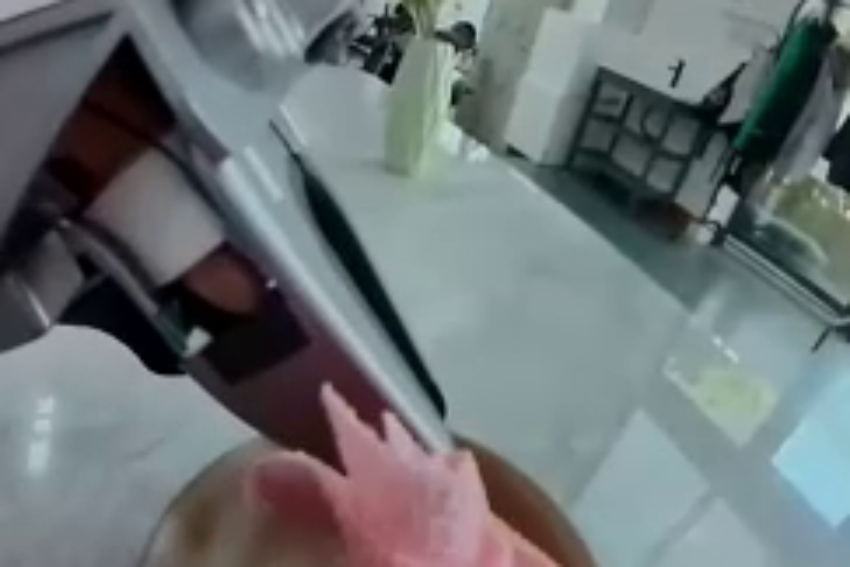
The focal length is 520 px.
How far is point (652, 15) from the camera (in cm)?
300.8
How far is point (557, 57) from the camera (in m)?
3.292
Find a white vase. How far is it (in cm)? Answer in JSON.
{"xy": [425, 75], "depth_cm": 42.5}
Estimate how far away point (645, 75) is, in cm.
310.0
